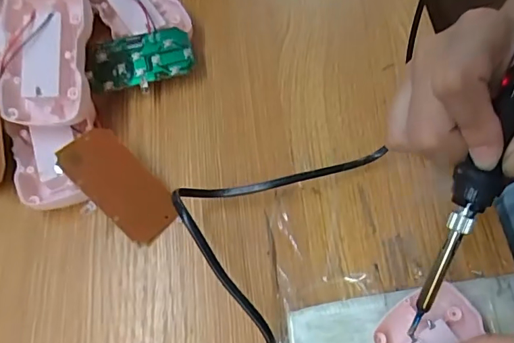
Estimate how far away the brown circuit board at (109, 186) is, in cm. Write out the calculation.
Endpoints: (75, 139), (165, 230)
Actual size ≈ 7.9 cm
Apparent size = √((165 − 75)² + (230 − 139)²) = 128 px
Focal length ≈ 470 px
Depth = focal length × actual size / apparent size = 470 × 7.9 / 128 = 29.0 cm
